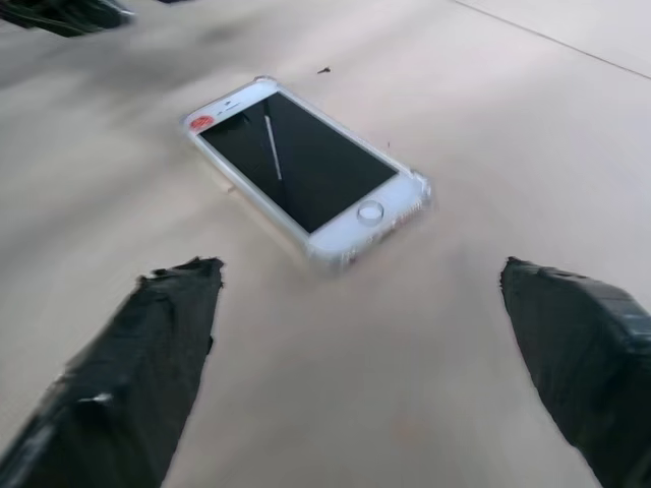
Relative to the camera, point x=366, y=123 sits at a depth of 195 millimetres.
From the viewpoint of this photo, point x=214, y=241 is 154 millimetres away.
The nearer to the camera, of point x=166, y=437 and point x=304, y=221, is point x=166, y=437.
Of point x=281, y=78 and point x=425, y=307, the more remote from the camera is point x=281, y=78.
The camera is separated from point x=376, y=205 by 155 millimetres.
The distance of point x=166, y=437 from point x=425, y=307 is about 88 millimetres.
Point x=214, y=241 lies at a distance from point x=281, y=78 of about 116 millimetres.
